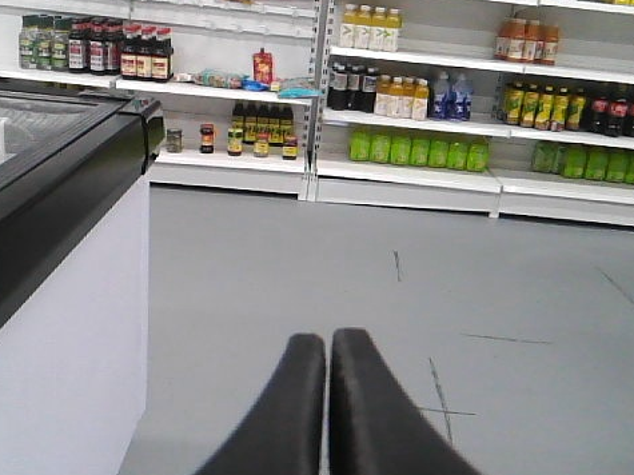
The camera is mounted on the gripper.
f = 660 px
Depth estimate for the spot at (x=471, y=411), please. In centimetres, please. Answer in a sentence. Relative to the camera, the spot at (x=471, y=411) sits at a depth of 168.2cm.
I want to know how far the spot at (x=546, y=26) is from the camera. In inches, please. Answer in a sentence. In this image, the depth of the spot at (x=546, y=26) is roughly 119.6in.
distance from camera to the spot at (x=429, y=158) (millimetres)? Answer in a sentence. Along the camera's viewing axis, the spot at (x=429, y=158) is 3202mm out.
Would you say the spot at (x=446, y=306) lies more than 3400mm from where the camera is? no
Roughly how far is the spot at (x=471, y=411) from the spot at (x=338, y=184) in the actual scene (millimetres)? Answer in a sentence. The segment joining the spot at (x=471, y=411) and the spot at (x=338, y=184) has a length of 1552mm.
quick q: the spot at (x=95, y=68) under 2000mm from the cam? no
